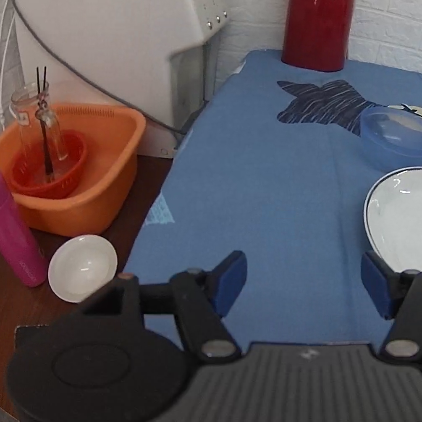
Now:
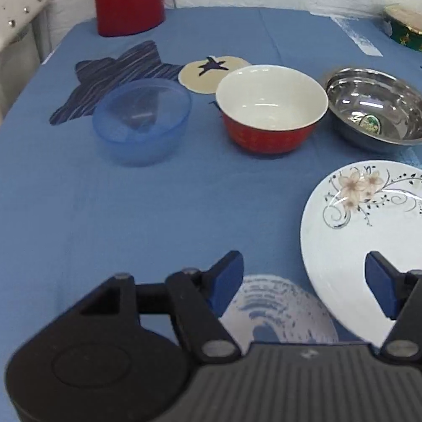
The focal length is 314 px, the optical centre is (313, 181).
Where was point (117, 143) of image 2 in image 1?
[388, 144]
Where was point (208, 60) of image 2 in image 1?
[403, 106]
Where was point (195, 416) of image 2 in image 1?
on the gripper
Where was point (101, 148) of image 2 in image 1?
[346, 150]
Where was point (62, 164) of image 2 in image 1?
[309, 154]
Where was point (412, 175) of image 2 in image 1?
out of view
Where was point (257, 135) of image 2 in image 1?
out of view
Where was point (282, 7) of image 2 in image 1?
out of view
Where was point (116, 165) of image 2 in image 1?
[367, 165]
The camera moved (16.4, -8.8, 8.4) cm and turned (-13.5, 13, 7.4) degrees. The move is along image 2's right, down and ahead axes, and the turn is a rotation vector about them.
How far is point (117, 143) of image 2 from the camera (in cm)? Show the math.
Match in image 1: (388, 144)
Lens distortion: too large to triangulate
Estimated depth ≈ 22.9 cm
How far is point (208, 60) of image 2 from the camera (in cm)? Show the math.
Match in image 1: (403, 106)
Lens distortion: too large to triangulate
Estimated depth ≈ 40.5 cm
